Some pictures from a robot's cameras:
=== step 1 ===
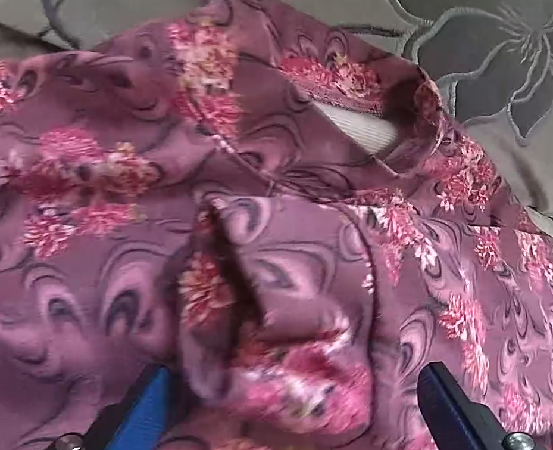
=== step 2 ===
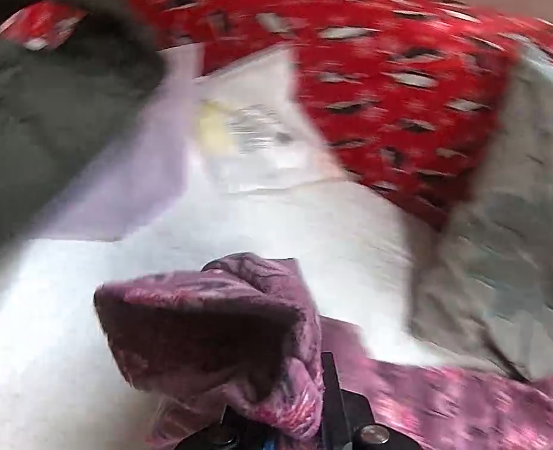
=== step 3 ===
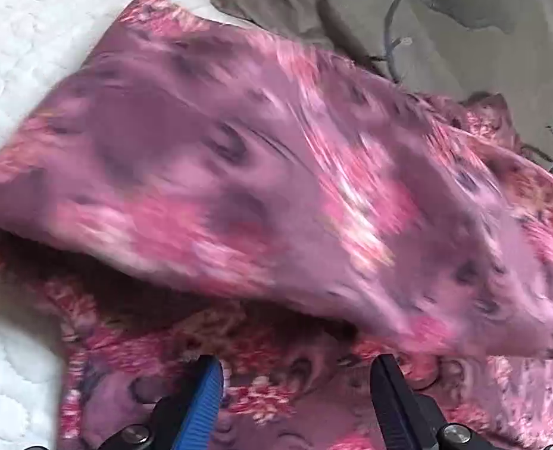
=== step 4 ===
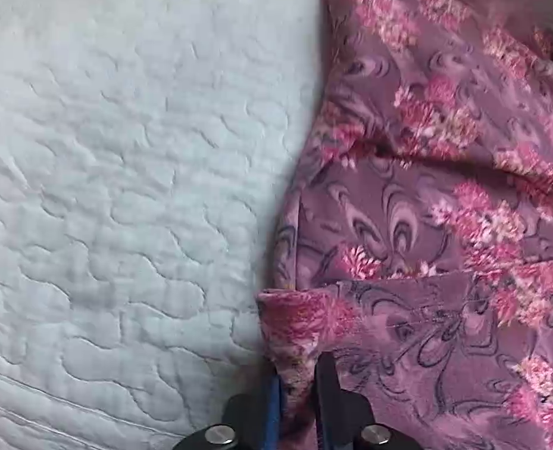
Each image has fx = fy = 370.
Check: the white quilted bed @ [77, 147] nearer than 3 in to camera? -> no
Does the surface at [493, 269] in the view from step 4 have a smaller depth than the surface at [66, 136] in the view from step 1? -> no
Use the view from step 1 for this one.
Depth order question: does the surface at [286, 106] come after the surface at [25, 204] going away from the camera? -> yes
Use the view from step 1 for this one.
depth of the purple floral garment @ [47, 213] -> 4.7 in
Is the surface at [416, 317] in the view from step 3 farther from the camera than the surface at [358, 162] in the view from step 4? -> no
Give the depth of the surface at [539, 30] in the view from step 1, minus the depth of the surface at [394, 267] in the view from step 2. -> -6.8 in
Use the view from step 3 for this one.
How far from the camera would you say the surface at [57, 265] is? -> 4.0 in
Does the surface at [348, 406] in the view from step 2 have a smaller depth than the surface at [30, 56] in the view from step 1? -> yes
